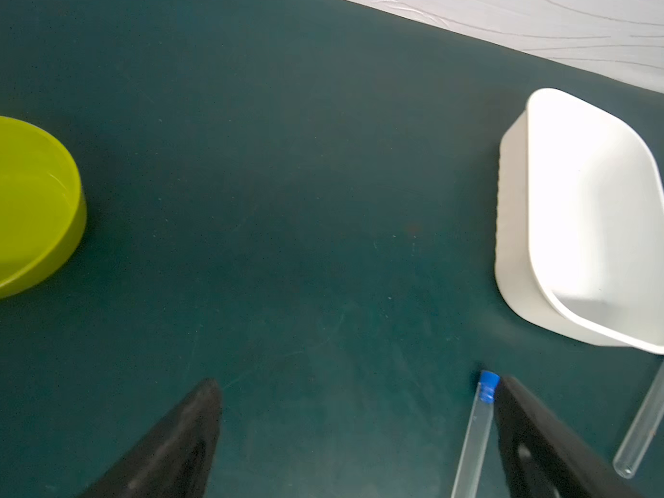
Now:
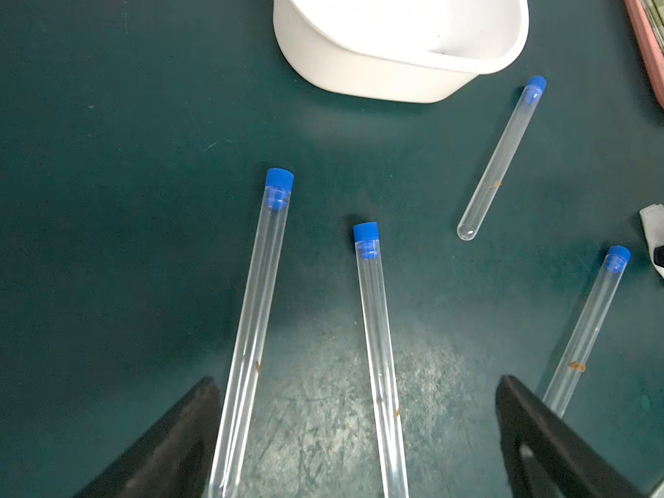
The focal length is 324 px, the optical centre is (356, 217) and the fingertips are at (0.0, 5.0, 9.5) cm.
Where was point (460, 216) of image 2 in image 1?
[615, 450]
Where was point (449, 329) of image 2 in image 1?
out of view
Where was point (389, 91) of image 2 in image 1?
[566, 332]
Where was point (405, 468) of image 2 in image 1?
out of view
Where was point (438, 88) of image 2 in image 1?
[603, 341]
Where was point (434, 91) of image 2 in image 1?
[599, 341]
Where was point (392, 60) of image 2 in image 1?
[579, 325]
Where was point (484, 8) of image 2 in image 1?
[643, 290]
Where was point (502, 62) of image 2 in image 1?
out of view
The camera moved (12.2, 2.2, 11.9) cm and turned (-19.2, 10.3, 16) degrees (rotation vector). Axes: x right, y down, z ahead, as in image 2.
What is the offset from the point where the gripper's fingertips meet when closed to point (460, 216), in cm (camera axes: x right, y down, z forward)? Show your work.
In image 1: (615, 450)
Lens distortion: small
With the camera's turn undone = (615, 450) rotated by (19.2, -10.3, -16) degrees = (535, 246)
Disparity in x = 535 - 460 = 75 px
Pixels from centre = 535 - 356 = 179 px
Depth = (focal length * move right - pixels from centre * move ahead) / disparity = (324 * 12.2 - 179 * 11.9) / 75 = (3952.8 - 2130.1) / 75 = 1822.7 / 75 = 24.3 cm
Right of the camera = (x - centre x) * depth / focal length = (460 - 356) * 24.3 / 324 = 7.8 cm
Down from the camera = (y - centre y) * depth / focal length = (216 - 217) * 24.3 / 324 = -0.1 cm
From the fingertips = (right, down, depth) - fingertips = (7.8, -0.1, 24.3) - (0.0, 5.0, 9.5) = (7.8, -5.1, 14.8) cm
Between the fingers? no
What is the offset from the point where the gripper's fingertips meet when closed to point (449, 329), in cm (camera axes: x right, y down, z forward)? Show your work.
In image 1: out of view, so can't triangulate
Estimated depth ~ 22.0 cm
Right of the camera ~ 6.3 cm
Down from the camera ~ 7.1 cm
From the fingertips = (right, down, depth) - fingertips = (6.3, 7.1, 22.0) - (0.0, 5.0, 9.5) = (6.3, 2.1, 12.5) cm
Between the fingers? no
